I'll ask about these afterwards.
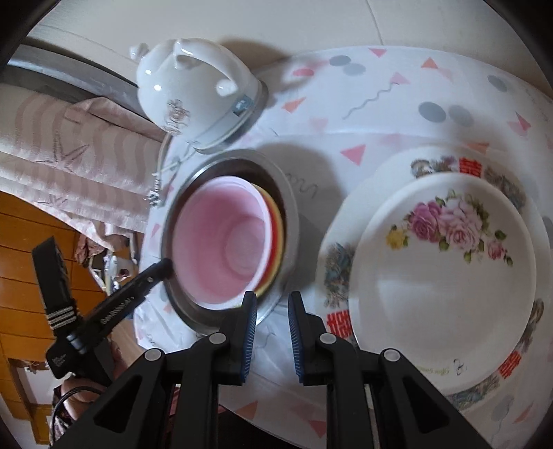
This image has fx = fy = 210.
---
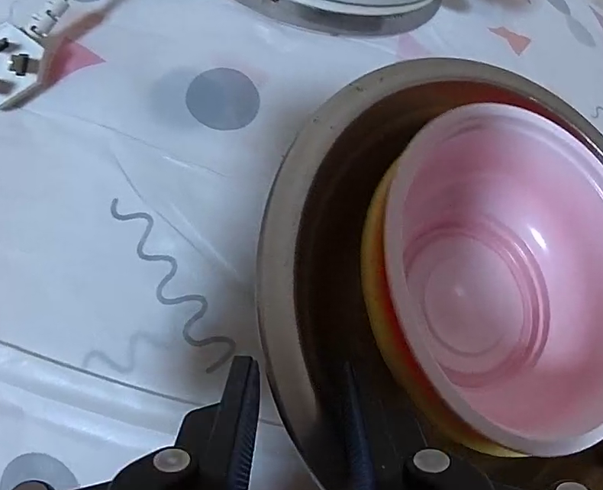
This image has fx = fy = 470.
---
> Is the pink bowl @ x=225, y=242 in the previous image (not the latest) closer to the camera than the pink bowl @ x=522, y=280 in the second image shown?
No
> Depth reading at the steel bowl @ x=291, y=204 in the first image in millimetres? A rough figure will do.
154
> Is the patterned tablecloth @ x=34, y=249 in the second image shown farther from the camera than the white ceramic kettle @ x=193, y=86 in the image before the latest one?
No
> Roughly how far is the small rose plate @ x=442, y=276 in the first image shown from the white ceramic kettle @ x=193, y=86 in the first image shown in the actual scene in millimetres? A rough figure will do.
297
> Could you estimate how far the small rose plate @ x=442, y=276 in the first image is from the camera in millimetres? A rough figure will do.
115
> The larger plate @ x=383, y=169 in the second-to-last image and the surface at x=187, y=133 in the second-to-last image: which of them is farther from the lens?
surface at x=187, y=133 in the second-to-last image
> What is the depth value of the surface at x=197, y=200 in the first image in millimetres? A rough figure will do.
190
